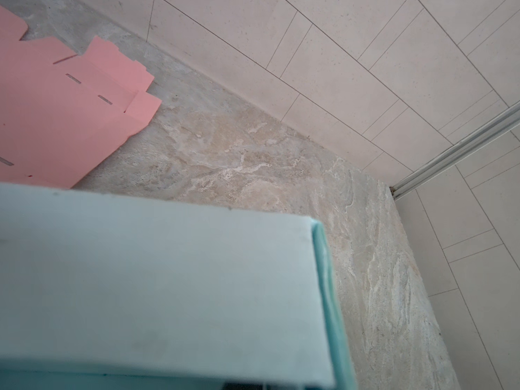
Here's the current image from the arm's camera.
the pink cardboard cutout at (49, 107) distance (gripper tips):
378 mm
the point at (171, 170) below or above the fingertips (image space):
above
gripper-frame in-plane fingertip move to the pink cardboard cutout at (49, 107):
left 278 mm, up 50 mm
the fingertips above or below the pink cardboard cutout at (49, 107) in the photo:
below
